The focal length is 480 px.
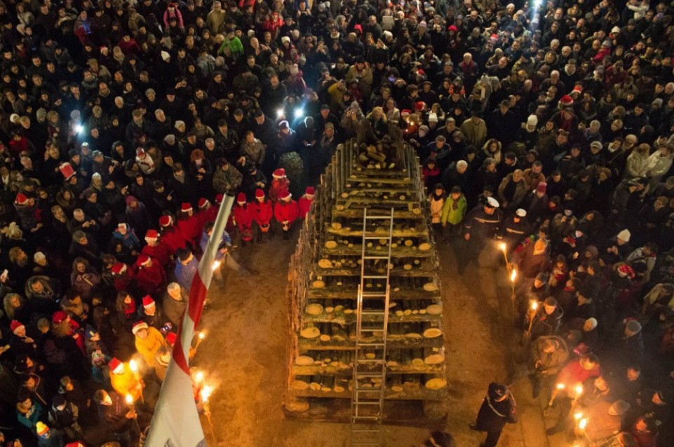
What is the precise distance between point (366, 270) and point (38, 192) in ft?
27.0

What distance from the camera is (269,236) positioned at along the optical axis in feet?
43.1

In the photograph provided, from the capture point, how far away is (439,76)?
16.5m

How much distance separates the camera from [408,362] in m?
8.58

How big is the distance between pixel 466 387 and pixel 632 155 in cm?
769

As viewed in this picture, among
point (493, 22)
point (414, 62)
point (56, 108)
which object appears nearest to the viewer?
point (56, 108)

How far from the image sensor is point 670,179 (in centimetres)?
1161

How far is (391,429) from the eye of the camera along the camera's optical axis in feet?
30.2

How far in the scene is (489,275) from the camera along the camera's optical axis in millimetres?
12258

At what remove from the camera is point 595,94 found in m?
15.8

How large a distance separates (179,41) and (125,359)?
1152 centimetres

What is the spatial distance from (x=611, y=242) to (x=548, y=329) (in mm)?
3032

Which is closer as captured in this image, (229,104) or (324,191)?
(324,191)

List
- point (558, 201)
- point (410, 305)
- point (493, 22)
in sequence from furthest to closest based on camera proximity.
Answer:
point (493, 22)
point (558, 201)
point (410, 305)

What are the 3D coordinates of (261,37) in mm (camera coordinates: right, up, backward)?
(-2808, 6969, -17891)

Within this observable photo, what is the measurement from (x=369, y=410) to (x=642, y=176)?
9385 mm

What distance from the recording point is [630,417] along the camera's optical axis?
895cm

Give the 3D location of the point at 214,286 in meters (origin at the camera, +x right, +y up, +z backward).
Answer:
(-3.02, -1.57, -11.83)

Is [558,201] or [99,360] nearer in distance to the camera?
[99,360]

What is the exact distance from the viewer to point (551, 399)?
929 centimetres

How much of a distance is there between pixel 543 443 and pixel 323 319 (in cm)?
494

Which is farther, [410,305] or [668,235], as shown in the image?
[668,235]

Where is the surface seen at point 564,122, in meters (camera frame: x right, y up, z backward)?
(6.51, 2.90, -13.70)
